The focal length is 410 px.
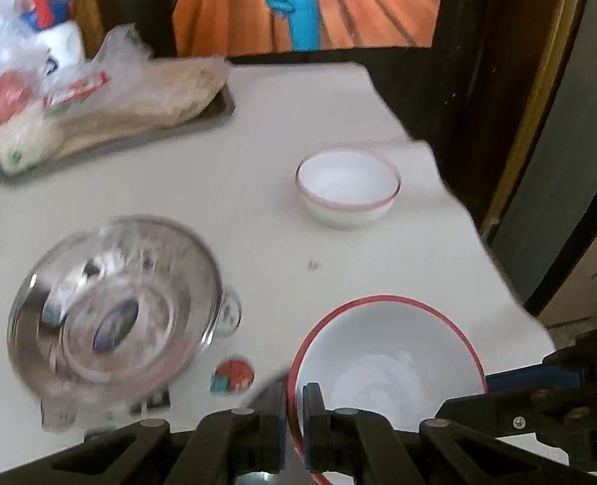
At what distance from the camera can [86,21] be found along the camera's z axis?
0.505 metres

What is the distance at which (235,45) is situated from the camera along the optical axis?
32.93 inches

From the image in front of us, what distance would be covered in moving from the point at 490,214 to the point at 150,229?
1016mm

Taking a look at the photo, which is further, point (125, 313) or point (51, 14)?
point (51, 14)

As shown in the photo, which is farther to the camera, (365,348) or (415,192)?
(415,192)

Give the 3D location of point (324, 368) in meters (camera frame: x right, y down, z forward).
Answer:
(0.011, 0.052, 0.168)

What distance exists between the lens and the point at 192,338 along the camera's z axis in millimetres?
257

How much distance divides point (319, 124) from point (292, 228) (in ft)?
0.586

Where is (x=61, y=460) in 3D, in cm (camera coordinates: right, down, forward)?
(-4.9, 4.3, 6.7)

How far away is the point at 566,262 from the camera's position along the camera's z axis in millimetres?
821

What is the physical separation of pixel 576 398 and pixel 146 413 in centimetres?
24.6

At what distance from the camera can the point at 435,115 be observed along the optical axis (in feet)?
3.679

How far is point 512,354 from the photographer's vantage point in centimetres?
28.1

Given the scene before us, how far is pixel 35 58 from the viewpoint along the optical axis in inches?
15.79

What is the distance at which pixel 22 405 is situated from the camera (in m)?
0.239

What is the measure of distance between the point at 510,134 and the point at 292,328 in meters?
0.902

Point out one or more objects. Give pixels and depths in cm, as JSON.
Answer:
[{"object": "metal tray", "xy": [202, 119], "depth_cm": 46.8}, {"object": "white table", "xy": [268, 122], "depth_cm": 48.5}, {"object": "shiny steel plate", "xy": [113, 309], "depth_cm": 29.2}]
